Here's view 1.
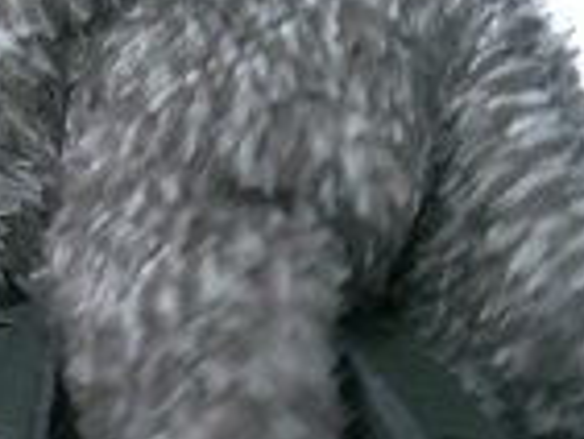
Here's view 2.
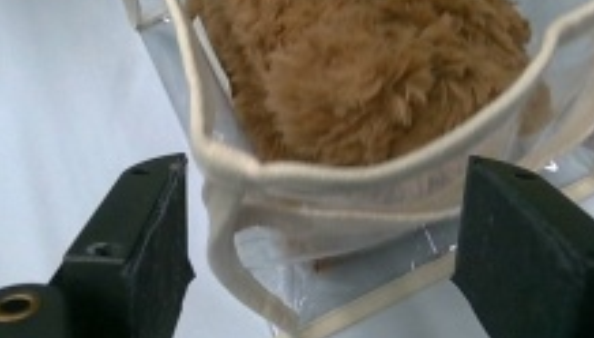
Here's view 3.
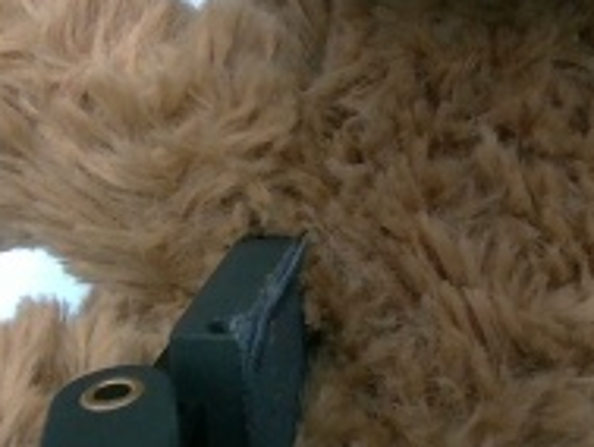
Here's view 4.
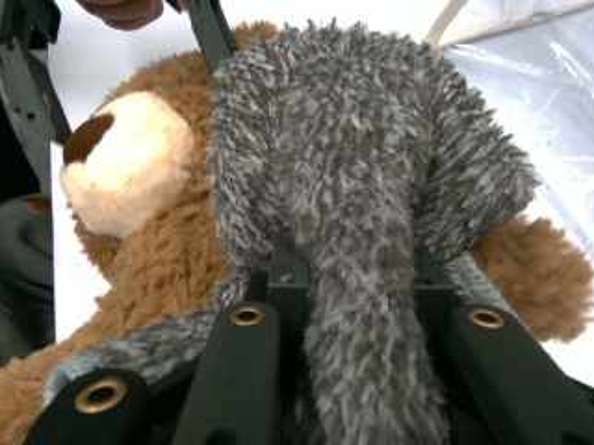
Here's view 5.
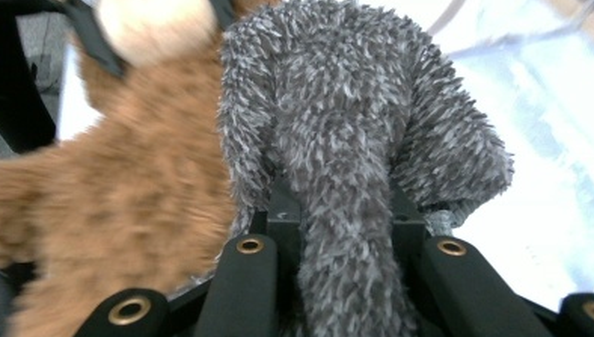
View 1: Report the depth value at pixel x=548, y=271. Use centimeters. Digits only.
9.4
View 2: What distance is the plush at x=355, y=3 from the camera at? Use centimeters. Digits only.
19.1
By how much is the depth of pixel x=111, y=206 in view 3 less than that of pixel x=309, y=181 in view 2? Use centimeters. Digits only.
6.0
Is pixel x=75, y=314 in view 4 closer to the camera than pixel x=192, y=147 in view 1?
No
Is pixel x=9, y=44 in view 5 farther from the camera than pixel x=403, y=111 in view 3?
Yes
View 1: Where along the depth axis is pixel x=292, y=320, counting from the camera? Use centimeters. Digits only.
8.1
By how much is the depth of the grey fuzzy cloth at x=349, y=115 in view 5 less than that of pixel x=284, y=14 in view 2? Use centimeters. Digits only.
11.6
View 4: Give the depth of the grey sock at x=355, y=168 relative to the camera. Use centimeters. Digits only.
8.3
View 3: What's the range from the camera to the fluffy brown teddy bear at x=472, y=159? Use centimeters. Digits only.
8.9
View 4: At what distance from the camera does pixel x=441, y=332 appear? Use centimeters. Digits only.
7.2
